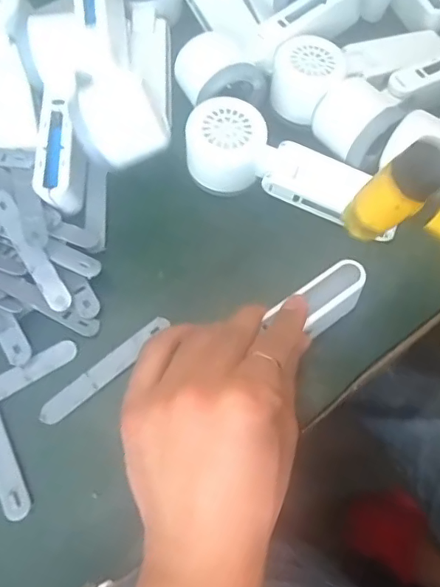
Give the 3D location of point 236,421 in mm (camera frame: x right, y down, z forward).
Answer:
(9, 58, 252)

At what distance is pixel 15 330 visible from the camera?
14.63 inches

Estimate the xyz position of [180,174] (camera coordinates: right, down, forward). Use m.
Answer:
(-0.029, -0.093, 0.409)

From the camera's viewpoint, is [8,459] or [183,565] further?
[8,459]

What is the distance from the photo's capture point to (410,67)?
0.385 meters

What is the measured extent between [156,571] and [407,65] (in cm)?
38.4

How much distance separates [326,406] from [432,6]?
0.344 m

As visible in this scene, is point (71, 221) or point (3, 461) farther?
point (71, 221)

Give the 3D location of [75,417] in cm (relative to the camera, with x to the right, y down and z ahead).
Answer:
(-8.8, 7.6, 35.9)

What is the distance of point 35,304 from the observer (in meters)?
0.376

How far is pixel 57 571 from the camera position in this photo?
1.086 ft

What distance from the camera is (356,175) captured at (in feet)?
1.221

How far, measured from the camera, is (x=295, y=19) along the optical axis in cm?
39.1

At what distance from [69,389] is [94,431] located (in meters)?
0.032

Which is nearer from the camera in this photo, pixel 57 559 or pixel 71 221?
pixel 57 559

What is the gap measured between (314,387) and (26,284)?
20.5 cm

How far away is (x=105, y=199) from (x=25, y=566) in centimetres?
23.4

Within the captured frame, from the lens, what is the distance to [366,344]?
35.5 centimetres

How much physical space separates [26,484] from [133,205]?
0.640ft

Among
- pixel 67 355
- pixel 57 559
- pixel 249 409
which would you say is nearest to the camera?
pixel 249 409

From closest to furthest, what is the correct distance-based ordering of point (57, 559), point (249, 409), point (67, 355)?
1. point (249, 409)
2. point (57, 559)
3. point (67, 355)

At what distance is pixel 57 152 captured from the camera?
0.390 metres

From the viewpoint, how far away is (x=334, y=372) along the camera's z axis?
34.9 centimetres
